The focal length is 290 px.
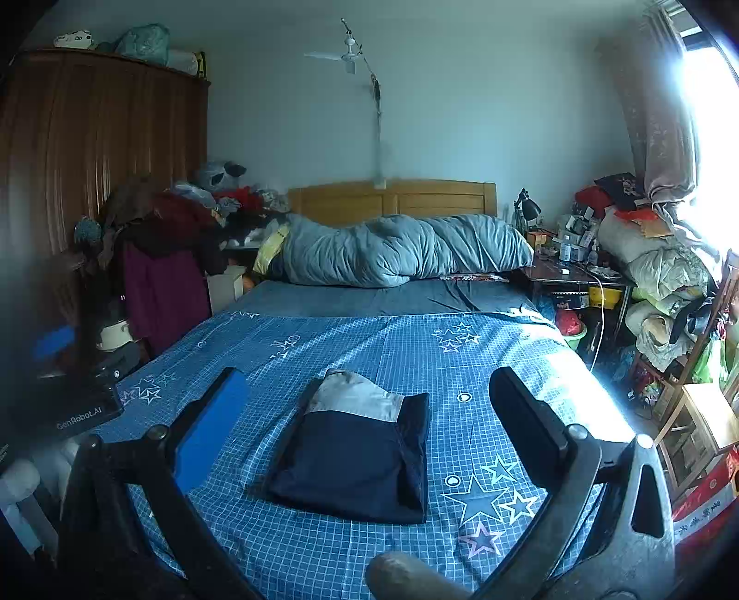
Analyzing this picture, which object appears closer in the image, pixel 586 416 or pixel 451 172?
pixel 586 416

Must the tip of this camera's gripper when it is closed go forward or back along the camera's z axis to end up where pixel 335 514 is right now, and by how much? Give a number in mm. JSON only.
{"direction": "forward", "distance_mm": 206}

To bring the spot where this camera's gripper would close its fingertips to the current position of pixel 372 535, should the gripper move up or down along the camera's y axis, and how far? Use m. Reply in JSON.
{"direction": "down", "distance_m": 0.315}

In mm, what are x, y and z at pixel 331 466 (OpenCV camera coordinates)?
(-56, 282, 401)

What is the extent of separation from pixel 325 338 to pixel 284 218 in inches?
42.06

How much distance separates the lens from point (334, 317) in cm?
108.1

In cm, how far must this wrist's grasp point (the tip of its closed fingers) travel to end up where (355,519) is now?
36.3

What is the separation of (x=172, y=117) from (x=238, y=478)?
87.03 inches

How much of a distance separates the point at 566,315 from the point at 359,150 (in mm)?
1614

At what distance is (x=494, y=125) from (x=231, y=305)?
6.283 feet

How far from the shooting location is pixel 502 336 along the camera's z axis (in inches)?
32.80

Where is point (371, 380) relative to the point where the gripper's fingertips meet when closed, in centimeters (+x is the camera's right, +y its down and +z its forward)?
(1.4, 17.7, 56.0)

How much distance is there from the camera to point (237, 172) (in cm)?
180.9

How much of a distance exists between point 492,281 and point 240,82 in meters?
2.319

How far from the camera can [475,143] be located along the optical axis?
5.158 feet

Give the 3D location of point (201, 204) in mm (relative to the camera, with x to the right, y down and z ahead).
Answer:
(-948, -523, 1386)

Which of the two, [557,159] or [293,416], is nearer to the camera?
[293,416]

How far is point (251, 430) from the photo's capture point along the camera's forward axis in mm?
520

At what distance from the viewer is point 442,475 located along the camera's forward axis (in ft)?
1.326

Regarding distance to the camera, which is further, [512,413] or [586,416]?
[586,416]

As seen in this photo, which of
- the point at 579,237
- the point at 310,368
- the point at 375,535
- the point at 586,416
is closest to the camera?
the point at 375,535

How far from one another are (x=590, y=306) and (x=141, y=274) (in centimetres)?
220.3

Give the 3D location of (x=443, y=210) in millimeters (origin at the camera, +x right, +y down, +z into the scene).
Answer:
(502, -544, 1739)

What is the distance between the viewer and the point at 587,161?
1.403 meters

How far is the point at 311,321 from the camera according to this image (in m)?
1.041

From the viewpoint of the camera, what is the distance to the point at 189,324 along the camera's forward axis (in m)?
1.235

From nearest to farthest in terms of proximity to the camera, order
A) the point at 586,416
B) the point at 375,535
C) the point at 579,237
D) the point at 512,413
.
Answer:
the point at 512,413
the point at 375,535
the point at 586,416
the point at 579,237
